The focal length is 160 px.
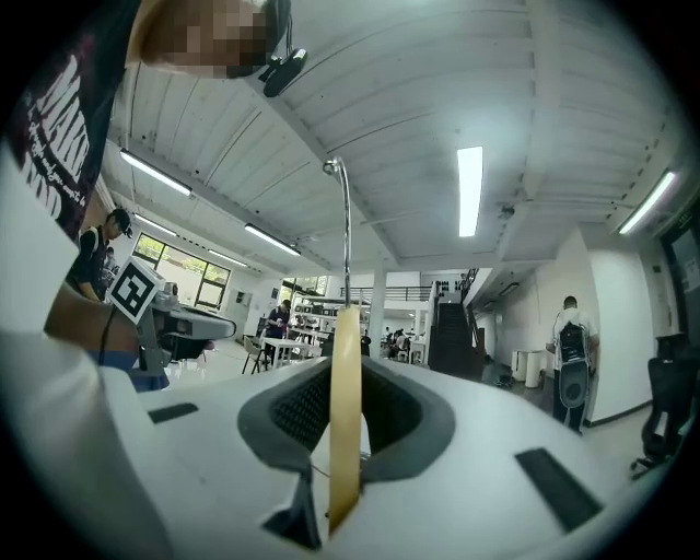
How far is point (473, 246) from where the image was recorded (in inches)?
100.63

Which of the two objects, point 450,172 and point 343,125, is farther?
point 450,172

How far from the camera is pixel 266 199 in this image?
87.02 inches

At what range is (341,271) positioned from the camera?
14.305 ft

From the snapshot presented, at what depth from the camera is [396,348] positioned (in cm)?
517.9

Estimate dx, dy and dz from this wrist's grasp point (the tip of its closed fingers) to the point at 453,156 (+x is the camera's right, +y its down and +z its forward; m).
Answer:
(0.987, -1.206, 1.110)

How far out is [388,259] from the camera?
12.053 feet

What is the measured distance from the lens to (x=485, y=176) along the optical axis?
129.0 centimetres

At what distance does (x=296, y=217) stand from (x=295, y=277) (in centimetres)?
286.9

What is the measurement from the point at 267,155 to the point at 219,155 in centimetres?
67.5

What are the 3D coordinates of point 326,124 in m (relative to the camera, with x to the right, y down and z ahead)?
(-0.211, -1.356, 1.138)

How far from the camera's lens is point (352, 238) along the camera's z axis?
120.00 inches

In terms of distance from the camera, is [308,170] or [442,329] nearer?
[308,170]

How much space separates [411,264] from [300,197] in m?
2.50

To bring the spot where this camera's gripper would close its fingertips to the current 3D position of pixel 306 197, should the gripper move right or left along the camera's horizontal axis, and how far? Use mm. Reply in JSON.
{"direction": "left", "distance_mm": 595}

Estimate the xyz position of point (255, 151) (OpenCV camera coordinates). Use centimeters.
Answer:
(-104.6, -139.2, 140.8)

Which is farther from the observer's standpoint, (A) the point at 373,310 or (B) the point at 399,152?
(A) the point at 373,310

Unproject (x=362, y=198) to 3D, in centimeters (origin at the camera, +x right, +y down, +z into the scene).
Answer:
(15.7, -103.1, 202.4)

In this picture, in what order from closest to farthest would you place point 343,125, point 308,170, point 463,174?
point 463,174 → point 343,125 → point 308,170

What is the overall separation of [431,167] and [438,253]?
1.97m

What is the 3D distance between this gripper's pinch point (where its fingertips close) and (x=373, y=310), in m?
3.44

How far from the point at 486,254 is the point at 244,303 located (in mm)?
7181

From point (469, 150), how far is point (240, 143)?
2.15 metres

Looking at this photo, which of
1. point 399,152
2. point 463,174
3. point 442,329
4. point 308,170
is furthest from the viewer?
point 442,329

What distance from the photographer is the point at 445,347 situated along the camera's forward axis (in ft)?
16.15

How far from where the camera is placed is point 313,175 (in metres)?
1.73

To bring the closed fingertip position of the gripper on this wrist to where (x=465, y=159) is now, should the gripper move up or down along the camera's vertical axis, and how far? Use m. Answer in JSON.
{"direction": "up", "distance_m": 0.903}
